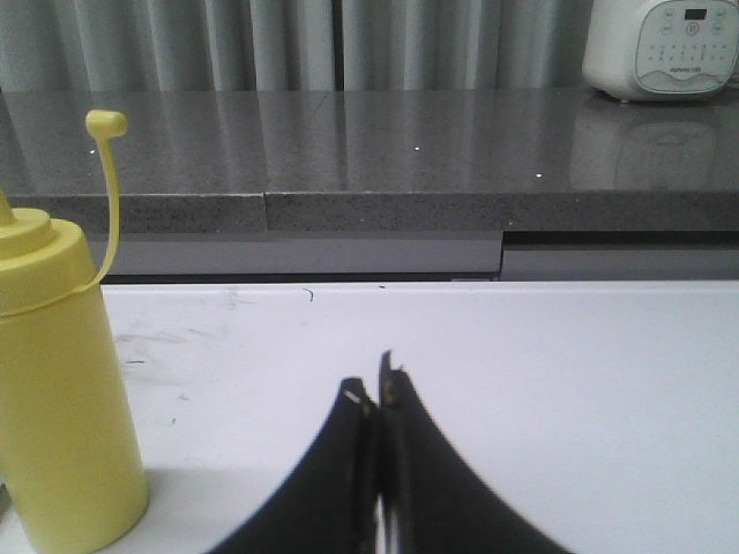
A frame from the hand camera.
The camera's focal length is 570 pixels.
the spot at [666, 66] z-depth (centimetres): 83.2
the spot at [37, 532] z-depth (centimetres): 28.6
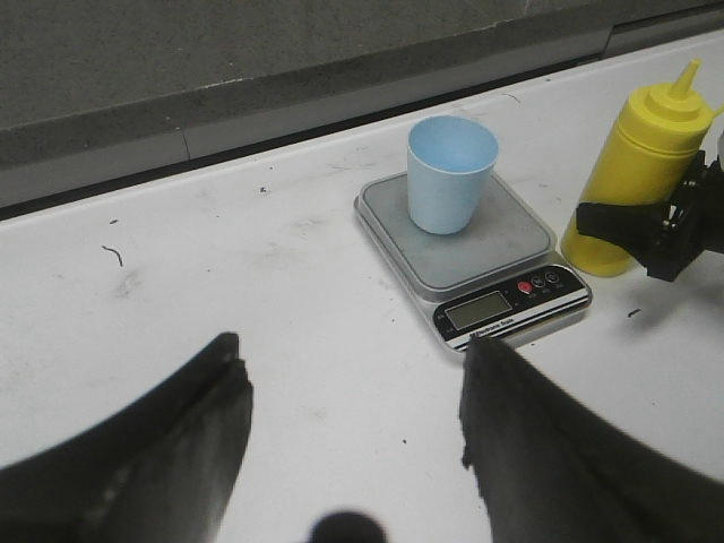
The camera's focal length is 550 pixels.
the spot at [457, 201] z-depth (centimetres): 45.4
the spot at [324, 433] z-depth (centimetres): 40.5
